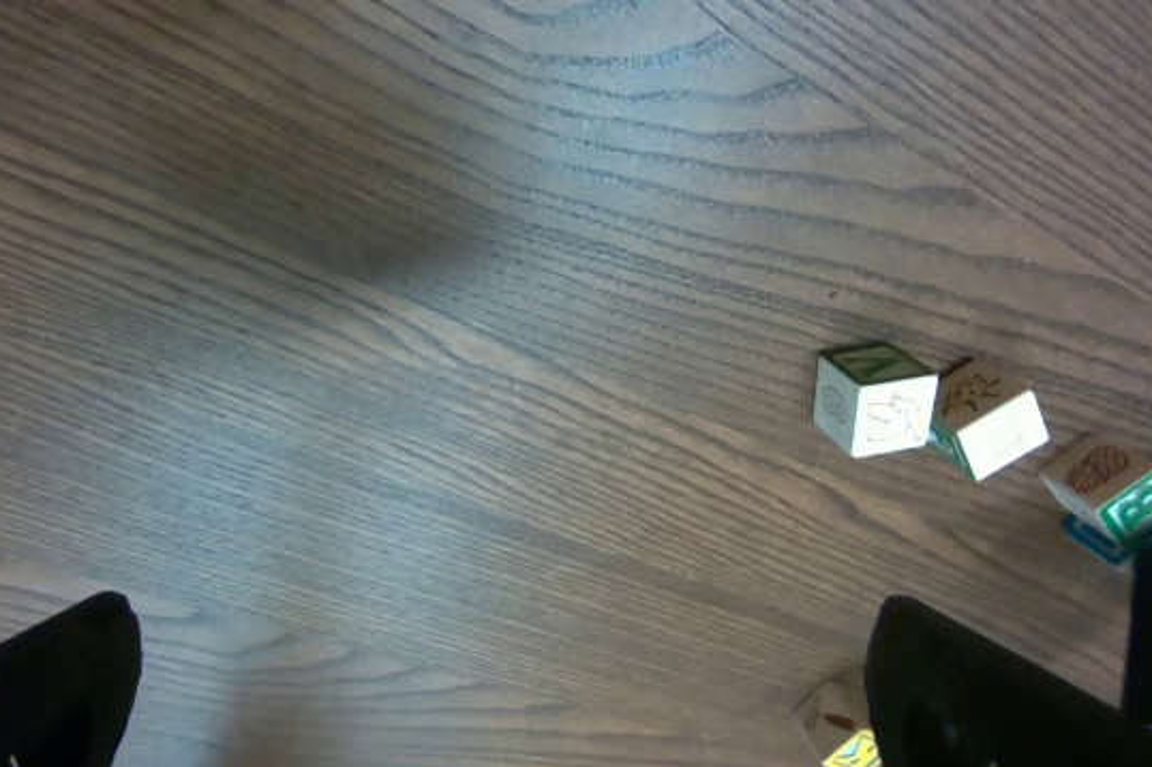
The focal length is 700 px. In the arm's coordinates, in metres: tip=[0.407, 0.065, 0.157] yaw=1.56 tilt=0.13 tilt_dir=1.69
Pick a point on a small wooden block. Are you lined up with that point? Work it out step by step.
Small wooden block: pixel (1105, 483)
Going straight down, the gripper lands at: (434, 286)
Error right in the image: about 0.277 m
Error up in the image: about -0.087 m
Image right, in the arm's axes = (cos(yaw), sin(yaw)) = (cos(1.56), sin(1.56)) = (0.011, 1.000)
Image up, in the arm's axes = (-sin(yaw), cos(yaw)) = (-1.000, 0.011)
Move = error right * image right + error up * image up = 0.277 * (0.011, 1.000) + (-0.087) * (-1.000, 0.011) = (0.090, 0.276) m
Target = tip + move = (0.407, 0.065) + (0.090, 0.276) = (0.497, 0.341) m
Distance to move = sqrt(0.090^2 + 0.276^2) = 0.290 m
Lined up (within 0.02 m)? 0.290 >= 0.02, so no
